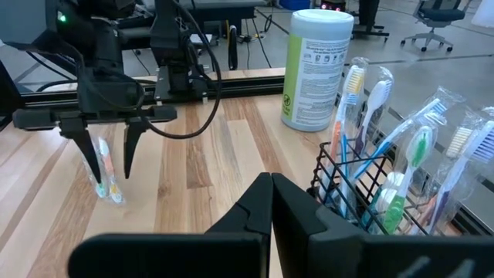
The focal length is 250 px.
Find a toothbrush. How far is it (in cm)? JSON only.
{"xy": [421, 145], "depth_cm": 22.0}
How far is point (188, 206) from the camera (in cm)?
36.0
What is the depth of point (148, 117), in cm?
34.7
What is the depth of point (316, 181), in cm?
38.1
